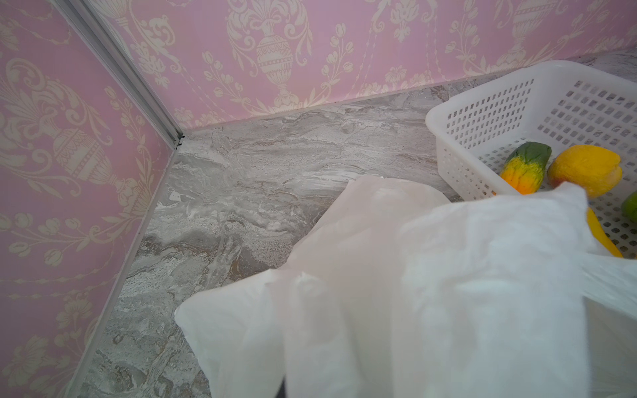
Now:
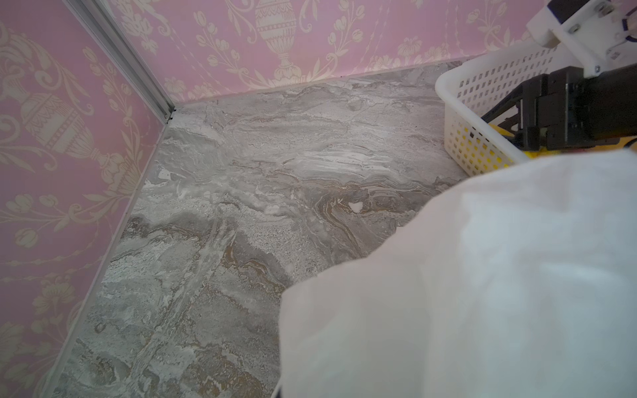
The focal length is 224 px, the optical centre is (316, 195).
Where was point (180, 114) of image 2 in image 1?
[189, 141]
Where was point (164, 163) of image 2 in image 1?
[174, 186]
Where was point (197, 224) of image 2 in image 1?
[205, 241]
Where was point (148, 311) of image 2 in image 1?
[162, 322]
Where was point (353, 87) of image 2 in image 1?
[346, 111]
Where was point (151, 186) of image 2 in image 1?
[163, 207]
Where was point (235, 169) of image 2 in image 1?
[240, 190]
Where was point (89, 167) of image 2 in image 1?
[107, 192]
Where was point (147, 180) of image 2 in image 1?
[159, 202]
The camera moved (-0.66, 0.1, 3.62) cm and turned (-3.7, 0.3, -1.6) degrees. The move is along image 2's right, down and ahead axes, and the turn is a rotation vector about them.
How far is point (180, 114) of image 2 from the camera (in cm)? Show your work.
Same point in image 1: (189, 141)
Lens distortion: small
Without the rotation = (189, 141) rotated by (3.7, -0.3, 1.6) degrees = (187, 122)
Disparity in y = 122 - 114 = 8 px, too small to triangulate
Estimated depth: about 51.9 cm
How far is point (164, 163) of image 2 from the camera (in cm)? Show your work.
Same point in image 1: (174, 186)
Lens distortion: small
Without the rotation = (174, 186) rotated by (3.7, -0.3, 1.6) degrees = (172, 167)
Disparity in x = 172 - 164 = 8 px, too small to triangulate
Estimated depth: about 43.9 cm
